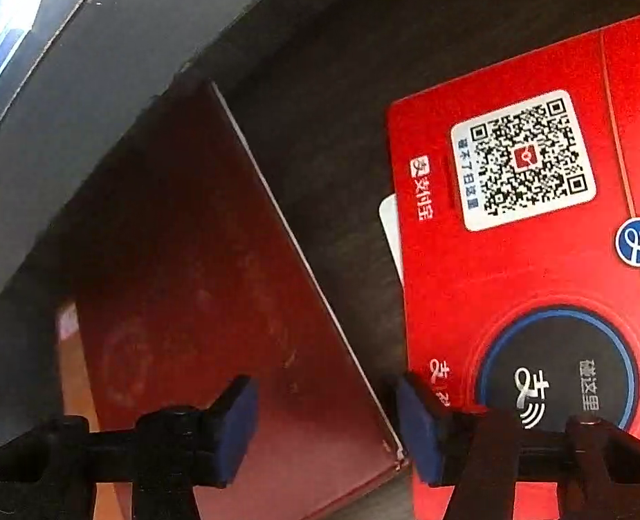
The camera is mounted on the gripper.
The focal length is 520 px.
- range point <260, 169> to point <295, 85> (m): 0.038
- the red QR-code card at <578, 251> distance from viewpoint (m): 0.118
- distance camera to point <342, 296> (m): 0.160
